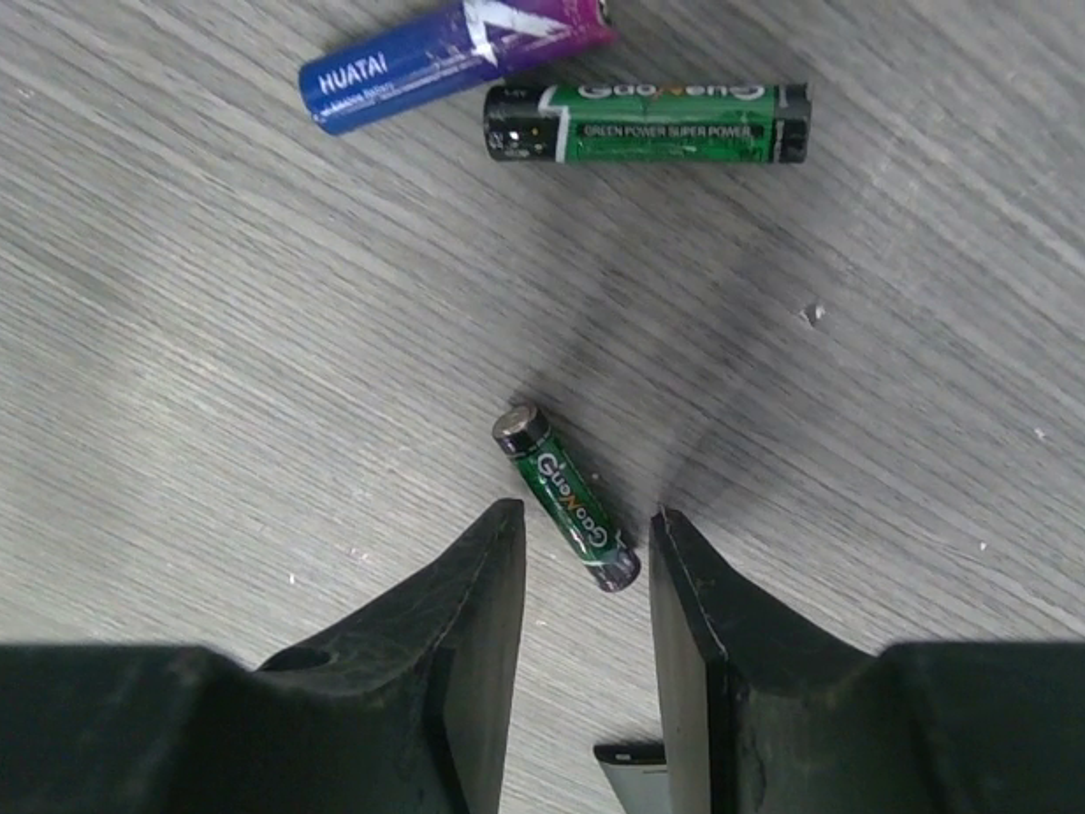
[request] How long is the green battery at (734, 123) physically in cm? No need to be exact. Digits only.
[reply] 4
[request] I'd like the distance from the camera to the green battery at (734, 123). (Unit: cm) No need to be exact. Digits only.
[reply] 10
[request] For this image, determine the depth of the blue battery at (479, 39). (Unit: cm) No need to be exact. Digits only.
[reply] 9
